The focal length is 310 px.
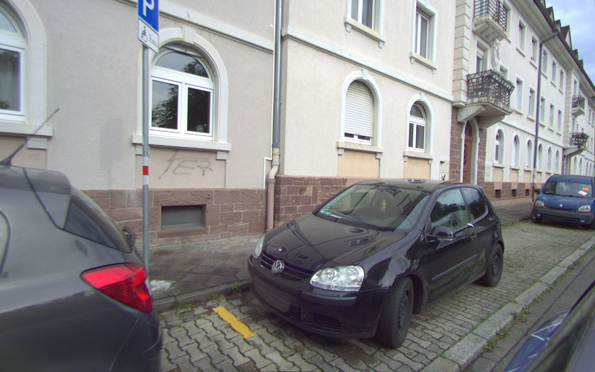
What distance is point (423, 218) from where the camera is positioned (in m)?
4.11

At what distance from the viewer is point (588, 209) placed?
391 inches

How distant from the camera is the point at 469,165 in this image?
43.1ft

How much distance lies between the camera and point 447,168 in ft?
37.4

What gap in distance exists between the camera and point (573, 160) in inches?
1044

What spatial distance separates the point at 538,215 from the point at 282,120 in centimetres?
1033

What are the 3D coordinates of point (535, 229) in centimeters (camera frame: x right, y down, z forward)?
(740, 138, 939)

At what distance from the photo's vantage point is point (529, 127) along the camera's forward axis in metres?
17.7

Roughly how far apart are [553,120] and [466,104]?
1629 cm

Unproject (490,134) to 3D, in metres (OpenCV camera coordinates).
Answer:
(9.01, -2.10, 14.05)

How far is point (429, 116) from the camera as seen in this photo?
34.7ft

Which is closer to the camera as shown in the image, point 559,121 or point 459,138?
point 459,138

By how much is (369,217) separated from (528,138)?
18.3 m

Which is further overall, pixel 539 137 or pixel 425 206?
pixel 539 137

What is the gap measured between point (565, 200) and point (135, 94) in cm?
1289

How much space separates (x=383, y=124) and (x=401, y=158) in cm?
139

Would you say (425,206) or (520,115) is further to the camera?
(520,115)

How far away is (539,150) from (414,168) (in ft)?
48.1

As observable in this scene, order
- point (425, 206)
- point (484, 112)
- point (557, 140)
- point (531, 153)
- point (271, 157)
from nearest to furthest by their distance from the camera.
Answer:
1. point (425, 206)
2. point (271, 157)
3. point (484, 112)
4. point (531, 153)
5. point (557, 140)

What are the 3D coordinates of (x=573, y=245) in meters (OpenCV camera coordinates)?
(6.75, 1.46, 7.41)

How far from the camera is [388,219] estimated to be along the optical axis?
461cm

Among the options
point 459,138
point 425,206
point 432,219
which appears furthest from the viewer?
point 459,138

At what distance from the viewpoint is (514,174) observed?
1672cm
